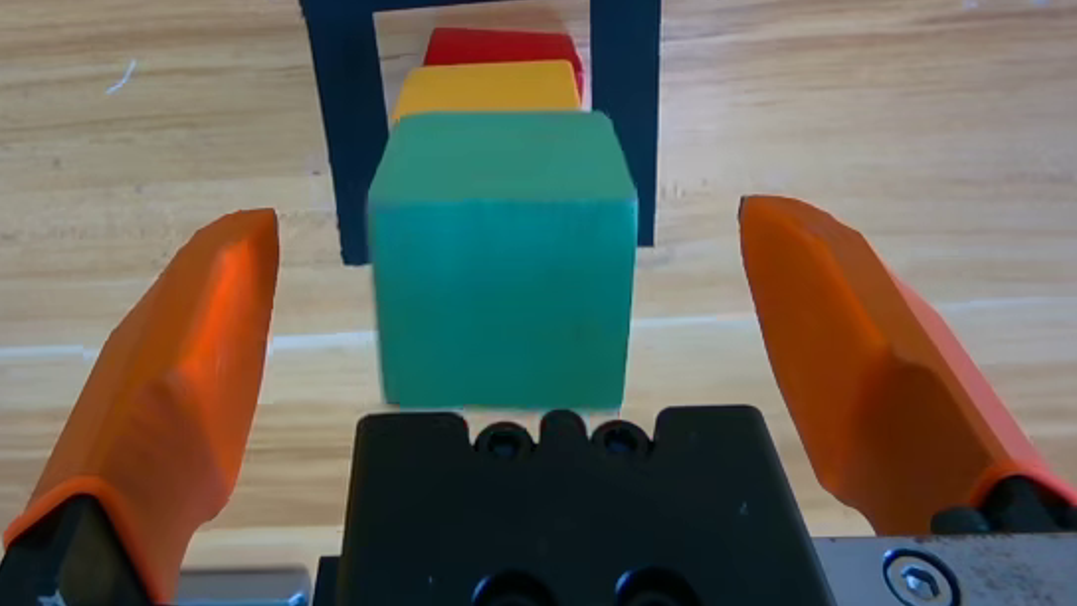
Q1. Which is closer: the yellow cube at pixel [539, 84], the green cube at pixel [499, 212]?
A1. green cube

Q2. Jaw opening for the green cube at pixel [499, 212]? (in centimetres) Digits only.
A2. 3.9

